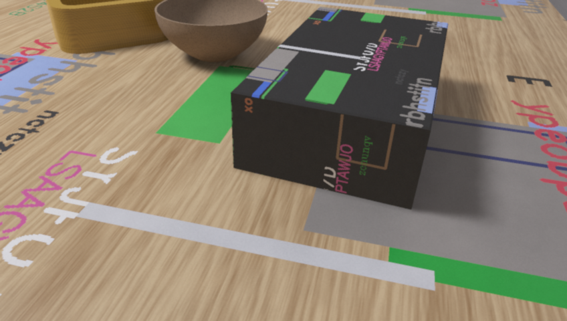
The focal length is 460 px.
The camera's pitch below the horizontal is 34 degrees.
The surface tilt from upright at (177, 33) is 15 degrees.
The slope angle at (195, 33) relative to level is 80 degrees.
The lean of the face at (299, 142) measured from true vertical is 0 degrees.
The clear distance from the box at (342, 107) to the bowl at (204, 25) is 3.5 cm.
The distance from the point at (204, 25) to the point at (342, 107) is 14.5 cm.
